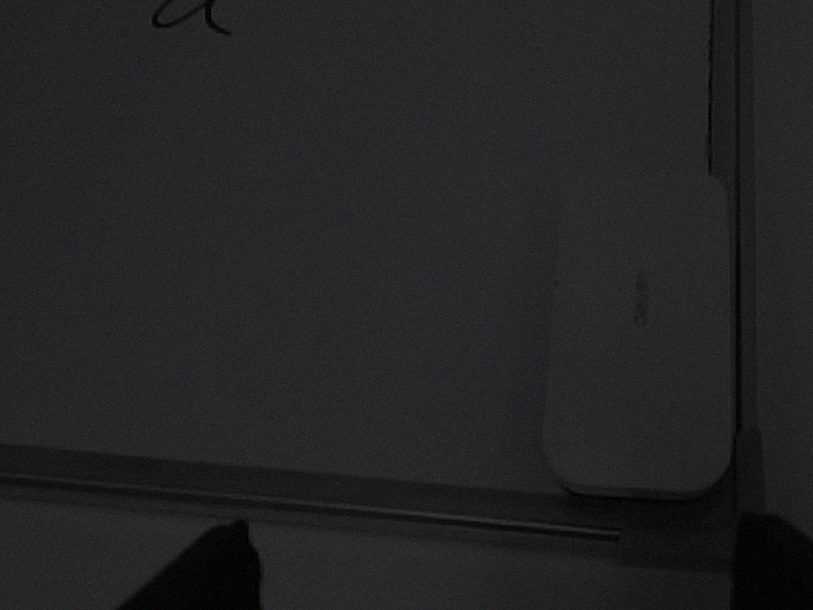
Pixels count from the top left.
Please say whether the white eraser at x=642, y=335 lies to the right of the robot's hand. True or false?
true
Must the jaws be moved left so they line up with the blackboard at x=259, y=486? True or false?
true
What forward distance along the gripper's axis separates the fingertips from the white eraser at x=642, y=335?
208 mm
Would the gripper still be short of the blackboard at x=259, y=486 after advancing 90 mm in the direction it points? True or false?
true
